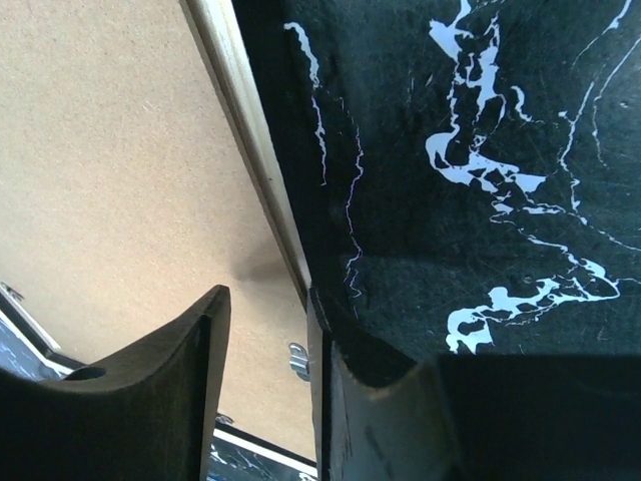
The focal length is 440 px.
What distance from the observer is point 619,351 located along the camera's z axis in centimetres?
14.2

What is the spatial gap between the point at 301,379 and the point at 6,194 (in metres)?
0.191

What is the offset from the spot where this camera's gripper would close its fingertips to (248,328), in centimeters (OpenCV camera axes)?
(-1.6, 2.4, 6.4)

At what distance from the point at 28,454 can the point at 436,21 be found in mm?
109

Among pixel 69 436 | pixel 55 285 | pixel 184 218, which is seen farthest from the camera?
pixel 55 285

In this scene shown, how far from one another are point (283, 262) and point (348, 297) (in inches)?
1.23

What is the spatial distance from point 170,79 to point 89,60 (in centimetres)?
3.3

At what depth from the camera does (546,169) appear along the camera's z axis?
11.4 cm

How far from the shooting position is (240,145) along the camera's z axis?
139 millimetres

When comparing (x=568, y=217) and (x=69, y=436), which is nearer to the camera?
(x=69, y=436)

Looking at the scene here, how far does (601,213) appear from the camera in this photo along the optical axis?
116 mm

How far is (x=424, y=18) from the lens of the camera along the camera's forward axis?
10.2 centimetres

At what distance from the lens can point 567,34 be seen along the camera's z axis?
0.309ft

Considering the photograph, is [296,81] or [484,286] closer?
[296,81]

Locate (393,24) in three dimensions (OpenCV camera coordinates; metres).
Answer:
(0.017, -0.052, 0.106)

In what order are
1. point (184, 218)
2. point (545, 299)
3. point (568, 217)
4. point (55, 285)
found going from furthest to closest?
point (55, 285), point (184, 218), point (545, 299), point (568, 217)

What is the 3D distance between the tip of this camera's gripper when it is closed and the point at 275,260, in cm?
2.4

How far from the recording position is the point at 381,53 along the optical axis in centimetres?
11.1

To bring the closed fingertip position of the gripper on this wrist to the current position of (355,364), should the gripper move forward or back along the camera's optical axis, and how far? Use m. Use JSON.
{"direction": "back", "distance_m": 0.069}

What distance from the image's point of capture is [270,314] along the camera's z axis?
0.196 m

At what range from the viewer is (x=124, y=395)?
52 mm

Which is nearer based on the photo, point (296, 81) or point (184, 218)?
point (296, 81)

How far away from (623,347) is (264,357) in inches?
6.03

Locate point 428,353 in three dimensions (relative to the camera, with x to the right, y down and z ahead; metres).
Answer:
(0.044, 0.046, 0.180)

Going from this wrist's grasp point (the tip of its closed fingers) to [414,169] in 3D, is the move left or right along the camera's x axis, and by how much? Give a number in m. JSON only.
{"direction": "right", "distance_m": 0.046}

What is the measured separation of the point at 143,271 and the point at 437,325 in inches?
5.73

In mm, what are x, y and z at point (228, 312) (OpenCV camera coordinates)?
(-32, 25, 150)
